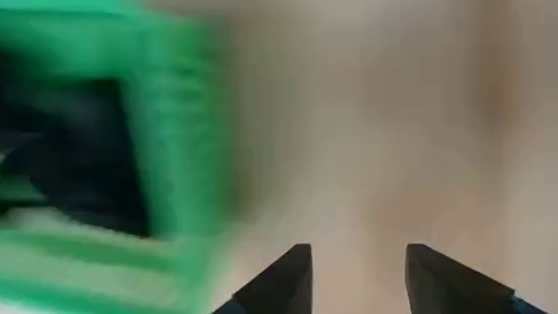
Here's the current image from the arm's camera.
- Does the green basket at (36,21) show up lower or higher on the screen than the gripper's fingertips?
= higher
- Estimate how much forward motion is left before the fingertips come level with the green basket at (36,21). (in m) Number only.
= 0.07
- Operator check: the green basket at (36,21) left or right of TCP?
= left
